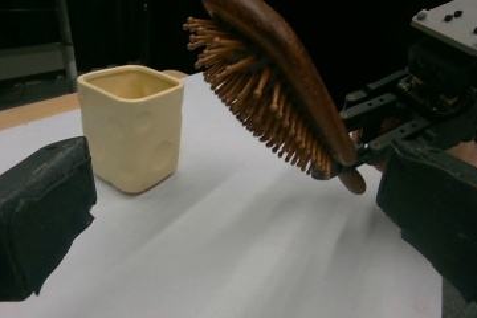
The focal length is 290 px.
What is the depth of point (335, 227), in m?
0.30
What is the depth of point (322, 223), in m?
0.31
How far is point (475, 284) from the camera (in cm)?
6.2
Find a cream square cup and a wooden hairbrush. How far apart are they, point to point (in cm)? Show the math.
Cream square cup: at (133, 143), depth ≈ 26.1 cm
Wooden hairbrush: at (257, 53), depth ≈ 15.3 cm
Gap across the image ≈ 10.6 cm
Depth gap = 26.1 - 15.3 = 10.8 cm
Distance = sqrt(gap across the image^2 + depth gap^2) = sqrt(10.6^2 + 10.8^2) = 15.1 cm
